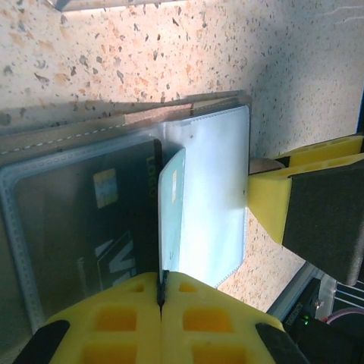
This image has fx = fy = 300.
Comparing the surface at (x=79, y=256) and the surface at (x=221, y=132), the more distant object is the surface at (x=221, y=132).
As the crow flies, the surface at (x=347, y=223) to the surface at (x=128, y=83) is 4.4 inches.
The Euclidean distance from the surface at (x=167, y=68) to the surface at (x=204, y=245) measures 3.3 inches.
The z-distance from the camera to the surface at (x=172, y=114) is 4.9 inches.
